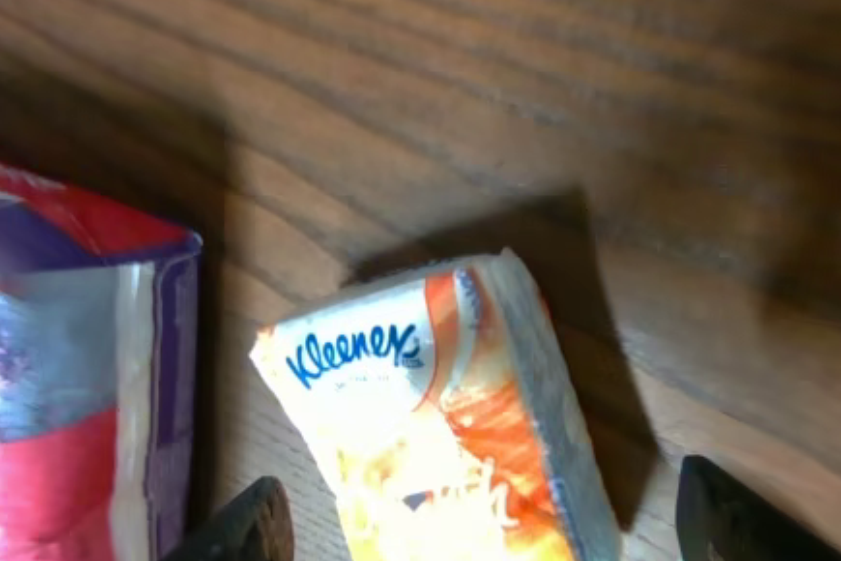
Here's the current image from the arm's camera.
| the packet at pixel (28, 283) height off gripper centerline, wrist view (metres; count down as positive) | -0.02 |
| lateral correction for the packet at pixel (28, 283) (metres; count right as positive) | -0.09 |
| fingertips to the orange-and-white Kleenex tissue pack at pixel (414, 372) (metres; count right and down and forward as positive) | (-0.01, -0.01, 0.02) |
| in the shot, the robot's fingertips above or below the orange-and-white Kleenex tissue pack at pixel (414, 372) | below |
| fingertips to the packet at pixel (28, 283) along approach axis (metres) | 0.04 |
